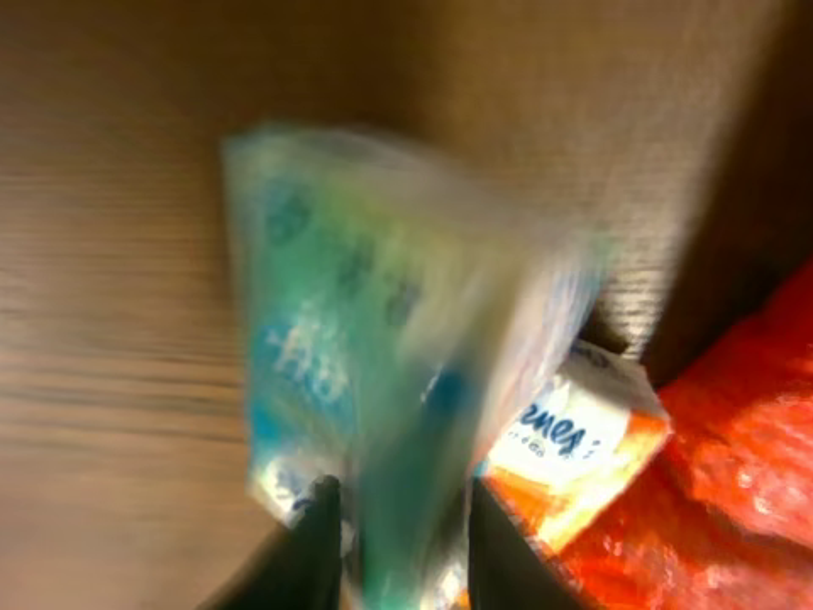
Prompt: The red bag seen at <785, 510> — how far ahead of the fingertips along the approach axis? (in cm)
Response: 1.3 cm

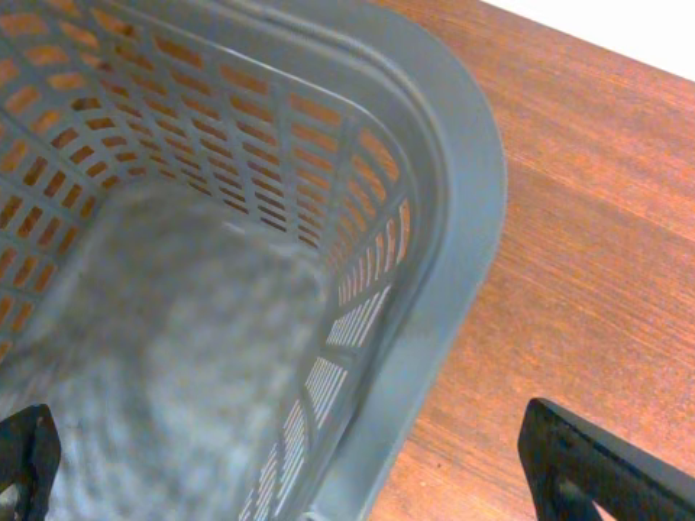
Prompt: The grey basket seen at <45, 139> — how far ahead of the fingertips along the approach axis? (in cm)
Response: 26.7 cm

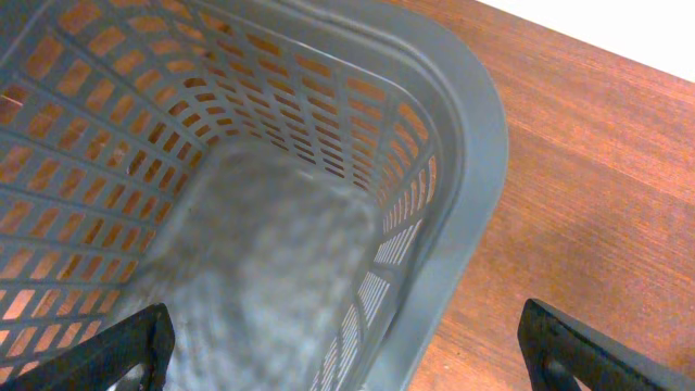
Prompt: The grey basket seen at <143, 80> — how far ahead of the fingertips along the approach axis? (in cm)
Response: 24.4 cm

